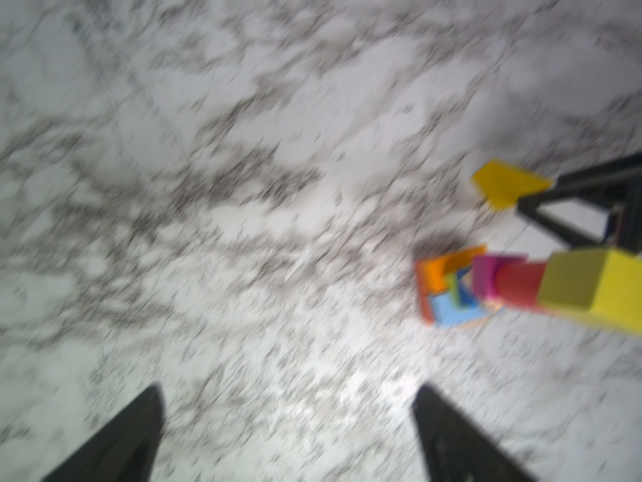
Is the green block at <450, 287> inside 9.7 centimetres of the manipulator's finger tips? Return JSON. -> {"result": false}
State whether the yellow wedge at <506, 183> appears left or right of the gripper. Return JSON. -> {"result": "right"}
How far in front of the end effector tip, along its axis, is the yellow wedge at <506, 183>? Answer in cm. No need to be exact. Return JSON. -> {"result_cm": 19}
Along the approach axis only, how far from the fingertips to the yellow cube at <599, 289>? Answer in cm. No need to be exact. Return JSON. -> {"result_cm": 4}
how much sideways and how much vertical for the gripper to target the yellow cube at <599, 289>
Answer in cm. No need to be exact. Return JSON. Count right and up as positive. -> {"right_cm": 14, "up_cm": 2}
